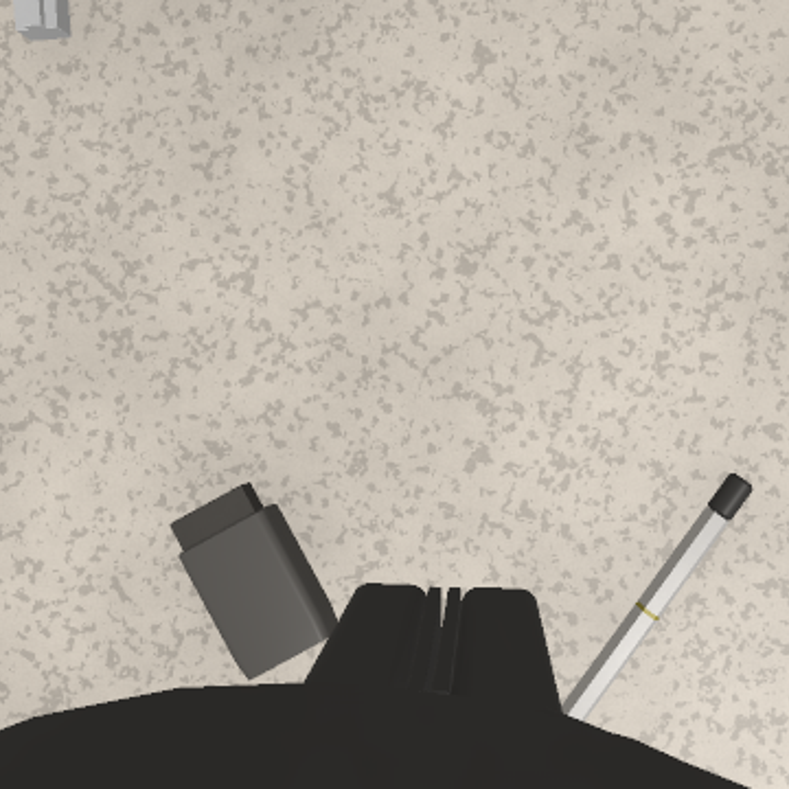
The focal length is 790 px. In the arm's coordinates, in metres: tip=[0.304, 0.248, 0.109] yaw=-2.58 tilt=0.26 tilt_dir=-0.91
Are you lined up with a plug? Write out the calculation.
Plug: at (253, 579)
Where the gripper would land: (490, 493)
Offset right in the picture ≈ -0.062 m
Offset up in the picture ≈ -0.024 m
Picture right, in the arm's axes = (cos(yaw), sin(yaw)) = (cos(-2.58), sin(-2.58)) = (-0.846, -0.533)
Picture up, in the arm's axes = (-sin(yaw), cos(yaw)) = (0.533, -0.846)
Move = offset right · picture right + offset up · picture up = -0.062 · (-0.846, -0.533) + (-0.024) · (0.533, -0.846) = (0.040, 0.053) m
Target = tip + move = (0.304, 0.248) + (0.040, 0.053) = (0.344, 0.301) m
Distance to move = √(0.040² + 0.053²) = 0.066 m
Lined up (within 0.02 m)? 0.066 ≥ 0.02, so no
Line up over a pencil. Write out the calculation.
Pencil: at (656, 597)
Where the gripper would land: (490, 493)
Offset right in the picture ≈ 0.046 m
Offset up in the picture ≈ -0.026 m
Picture right, in the arm's axes = (cos(yaw), sin(yaw)) = (cos(-2.58), sin(-2.58)) = (-0.846, -0.533)
Picture up, in the arm's axes = (-sin(yaw), cos(yaw)) = (0.533, -0.846)
Move = offset right · picture right + offset up · picture up = 0.046 · (-0.846, -0.533) + (-0.026) · (0.533, -0.846) = (-0.053, -0.003) m
Target = tip + move = (0.304, 0.248) + (-0.053, -0.003) = (0.251, 0.245) m
Distance to move = √((-0.053)² + (-0.003)²) = 0.053 m
Lined up to begin with (within 0.02 m)? 0.053 ≥ 0.02, so no
